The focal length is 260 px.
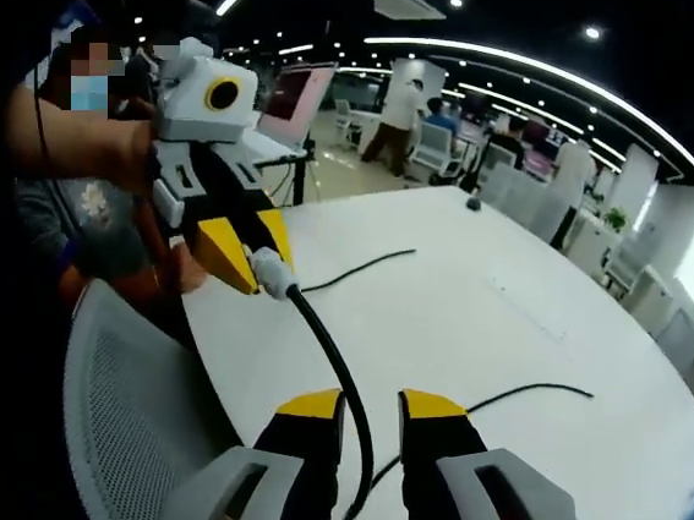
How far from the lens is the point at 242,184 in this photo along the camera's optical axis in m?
0.174

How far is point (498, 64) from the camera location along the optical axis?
11.157 ft

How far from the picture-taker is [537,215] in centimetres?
96.0

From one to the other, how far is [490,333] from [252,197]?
0.460 m

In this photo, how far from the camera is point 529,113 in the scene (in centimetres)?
396.7

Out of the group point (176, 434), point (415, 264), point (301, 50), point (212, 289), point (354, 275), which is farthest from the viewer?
point (301, 50)

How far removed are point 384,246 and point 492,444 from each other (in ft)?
1.535

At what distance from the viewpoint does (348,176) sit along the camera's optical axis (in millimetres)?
3085

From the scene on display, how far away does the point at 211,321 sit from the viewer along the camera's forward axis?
34.8 centimetres

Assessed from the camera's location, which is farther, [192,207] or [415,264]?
[415,264]

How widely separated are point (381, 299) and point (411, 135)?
3322 millimetres

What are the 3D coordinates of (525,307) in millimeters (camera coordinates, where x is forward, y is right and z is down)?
(502, 424, 112)

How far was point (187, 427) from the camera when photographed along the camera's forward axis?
207mm

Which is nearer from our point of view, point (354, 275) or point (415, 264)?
point (354, 275)

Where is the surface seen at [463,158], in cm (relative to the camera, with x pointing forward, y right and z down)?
(291.3, 148.1, -132.5)

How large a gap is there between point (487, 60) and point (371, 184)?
406.7 centimetres

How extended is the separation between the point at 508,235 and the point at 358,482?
92.7cm

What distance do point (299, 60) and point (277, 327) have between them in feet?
20.320

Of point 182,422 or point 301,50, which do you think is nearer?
point 182,422

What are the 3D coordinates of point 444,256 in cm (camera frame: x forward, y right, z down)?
(61.6, 24.5, -1.0)

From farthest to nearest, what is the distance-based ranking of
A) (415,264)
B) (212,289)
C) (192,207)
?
(415,264), (212,289), (192,207)

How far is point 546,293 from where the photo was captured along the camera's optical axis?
568 mm

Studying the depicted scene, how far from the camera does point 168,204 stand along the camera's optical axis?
128 mm
